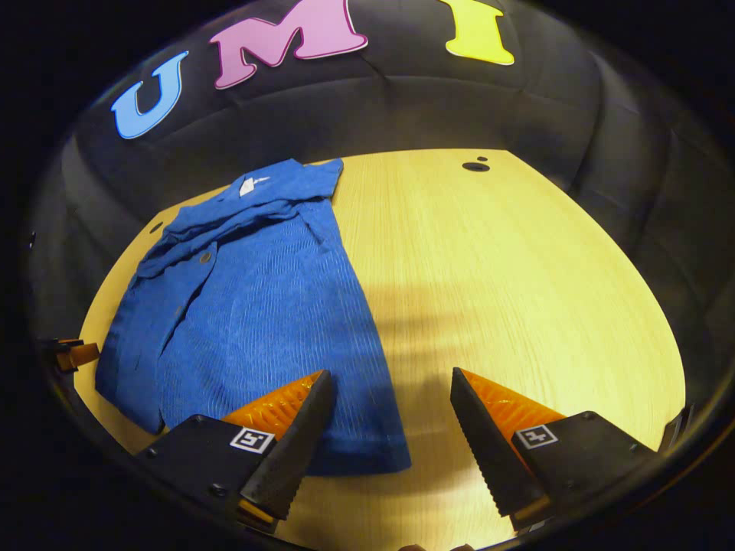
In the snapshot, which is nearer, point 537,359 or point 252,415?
point 252,415

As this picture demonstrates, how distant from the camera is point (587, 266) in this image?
0.204 meters

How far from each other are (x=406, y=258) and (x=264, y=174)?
1.597 ft

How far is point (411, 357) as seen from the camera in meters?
0.172

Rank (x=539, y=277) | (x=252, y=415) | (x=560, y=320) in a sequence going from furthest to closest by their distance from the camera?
(x=539, y=277)
(x=560, y=320)
(x=252, y=415)

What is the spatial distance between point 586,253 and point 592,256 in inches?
0.42

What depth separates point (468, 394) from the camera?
10.4cm

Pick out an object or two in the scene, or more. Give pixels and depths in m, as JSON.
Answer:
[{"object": "counter", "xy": [507, 291], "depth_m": 0.199}]

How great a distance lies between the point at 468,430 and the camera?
9.5 cm

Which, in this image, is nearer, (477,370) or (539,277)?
(477,370)

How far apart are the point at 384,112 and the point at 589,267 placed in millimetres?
507

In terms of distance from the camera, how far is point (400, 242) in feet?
0.886

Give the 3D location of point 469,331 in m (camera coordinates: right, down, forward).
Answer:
(0.081, 0.051, 0.178)

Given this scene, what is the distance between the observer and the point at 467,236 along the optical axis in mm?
262

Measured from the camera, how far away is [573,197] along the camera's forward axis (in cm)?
53.6

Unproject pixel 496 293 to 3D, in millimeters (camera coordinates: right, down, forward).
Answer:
(116, 18, 200)

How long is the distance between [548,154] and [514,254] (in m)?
0.549

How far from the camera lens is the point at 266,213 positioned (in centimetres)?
31.8
